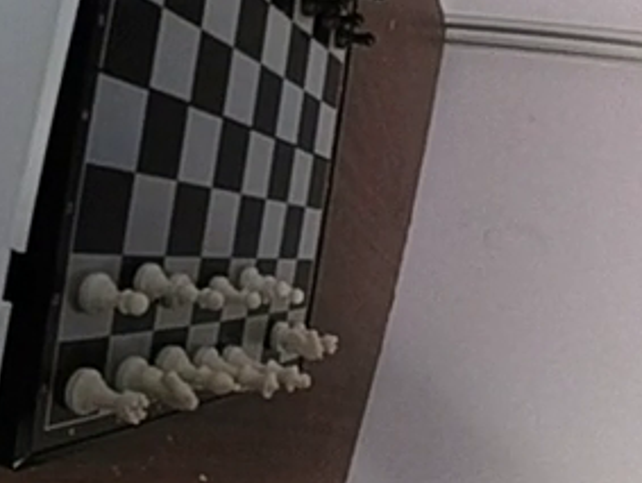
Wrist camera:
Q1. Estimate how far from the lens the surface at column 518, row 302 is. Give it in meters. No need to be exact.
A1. 0.83 meters, roughly.

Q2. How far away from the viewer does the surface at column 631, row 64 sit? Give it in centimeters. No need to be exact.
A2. It's roughly 88 centimeters from the lens.

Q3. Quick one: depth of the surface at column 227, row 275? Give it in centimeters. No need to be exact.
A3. Maybe 37 centimeters.

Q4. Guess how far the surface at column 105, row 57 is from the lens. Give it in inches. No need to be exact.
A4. Estimated at 10 inches.

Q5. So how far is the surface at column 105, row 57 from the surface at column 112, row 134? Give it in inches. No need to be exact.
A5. 1 inch or so.

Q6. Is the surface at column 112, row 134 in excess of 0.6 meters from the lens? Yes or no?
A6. No.

